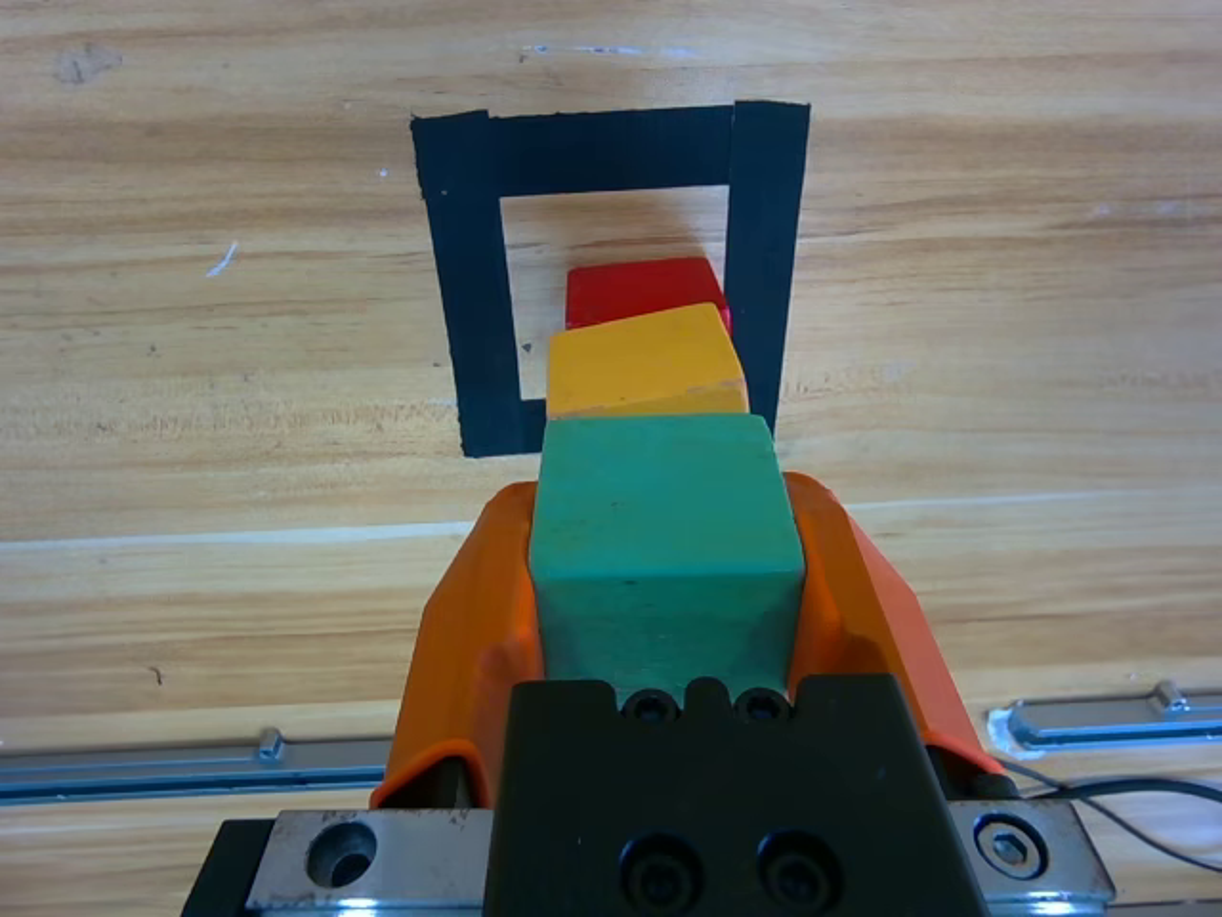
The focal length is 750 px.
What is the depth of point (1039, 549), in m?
0.28
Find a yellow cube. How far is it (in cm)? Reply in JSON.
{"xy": [669, 362], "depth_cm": 15.7}
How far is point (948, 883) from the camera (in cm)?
5.7
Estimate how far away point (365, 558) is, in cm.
27.0
